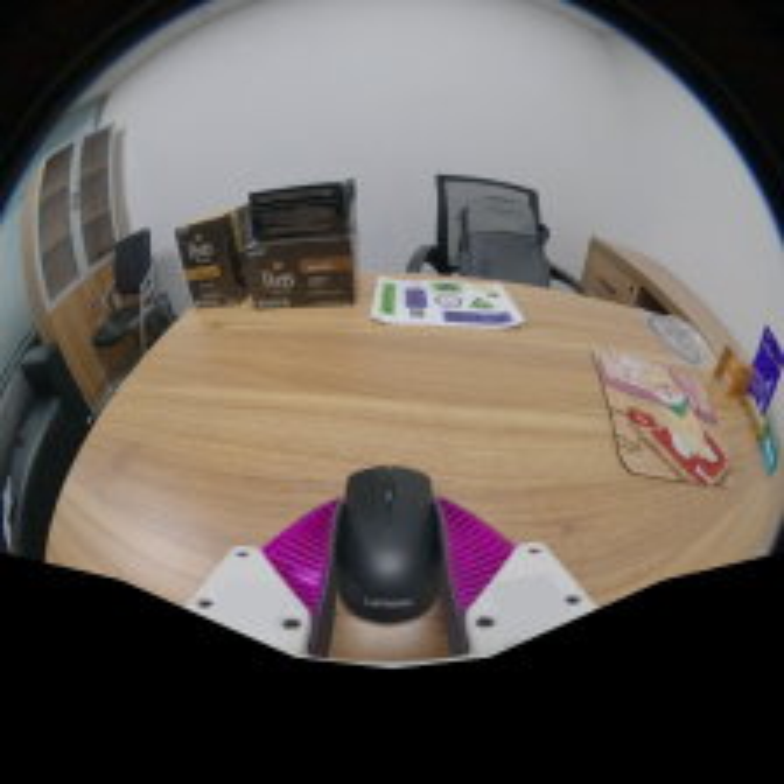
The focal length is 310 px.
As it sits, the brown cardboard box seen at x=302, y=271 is 8.7 cm tall.
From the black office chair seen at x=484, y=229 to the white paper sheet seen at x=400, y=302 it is 72.2 cm.
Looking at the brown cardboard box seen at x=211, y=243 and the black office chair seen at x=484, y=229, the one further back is the black office chair.
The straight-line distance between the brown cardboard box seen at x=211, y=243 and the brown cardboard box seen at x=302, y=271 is 15.2 cm.
